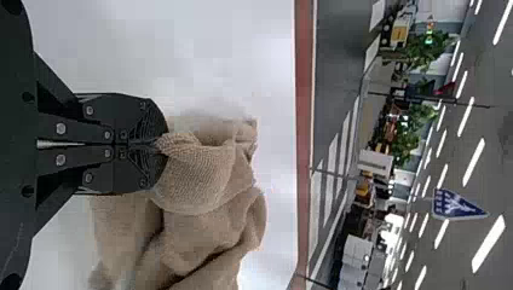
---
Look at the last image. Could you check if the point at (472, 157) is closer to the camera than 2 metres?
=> Nope.
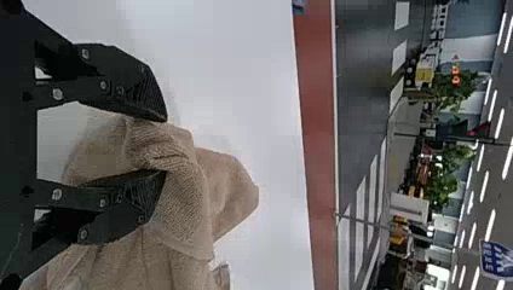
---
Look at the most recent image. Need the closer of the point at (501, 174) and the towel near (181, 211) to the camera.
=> The towel near (181, 211).
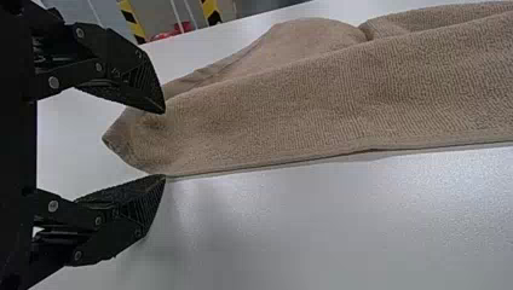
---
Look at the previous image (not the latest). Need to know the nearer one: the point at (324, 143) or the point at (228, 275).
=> The point at (228, 275).
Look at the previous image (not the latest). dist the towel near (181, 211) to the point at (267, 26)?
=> ~0.32 metres.
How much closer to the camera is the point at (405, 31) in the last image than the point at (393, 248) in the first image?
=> 8.77 metres.
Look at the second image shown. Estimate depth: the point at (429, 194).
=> ~8.89 metres.
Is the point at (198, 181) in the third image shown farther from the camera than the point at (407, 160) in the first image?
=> Nope.
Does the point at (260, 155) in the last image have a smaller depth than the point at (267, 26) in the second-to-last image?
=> Yep.
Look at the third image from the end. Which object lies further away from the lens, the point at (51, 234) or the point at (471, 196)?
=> The point at (471, 196).
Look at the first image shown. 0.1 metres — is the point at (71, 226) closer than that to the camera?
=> Nope.
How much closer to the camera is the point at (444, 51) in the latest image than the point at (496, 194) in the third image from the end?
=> 4.21 metres.
